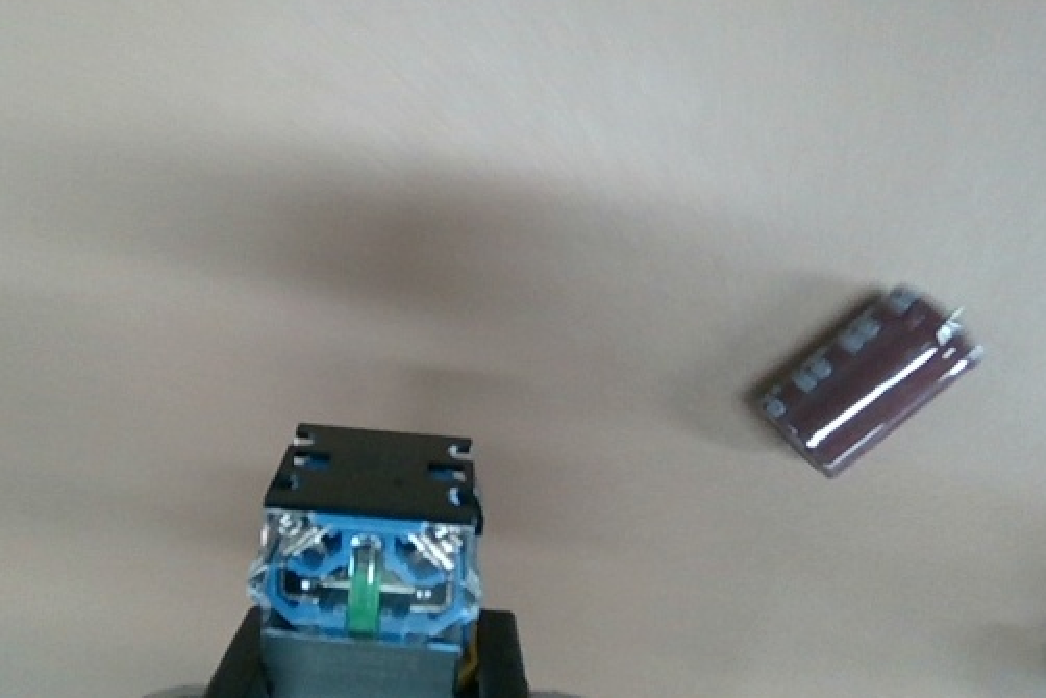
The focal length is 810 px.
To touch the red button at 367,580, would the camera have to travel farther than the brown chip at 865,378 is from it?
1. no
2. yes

1

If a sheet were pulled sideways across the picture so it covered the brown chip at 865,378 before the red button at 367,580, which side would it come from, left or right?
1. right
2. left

1

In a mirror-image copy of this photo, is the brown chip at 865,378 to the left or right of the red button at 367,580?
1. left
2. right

1

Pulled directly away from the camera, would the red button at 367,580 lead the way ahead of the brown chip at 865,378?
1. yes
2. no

2

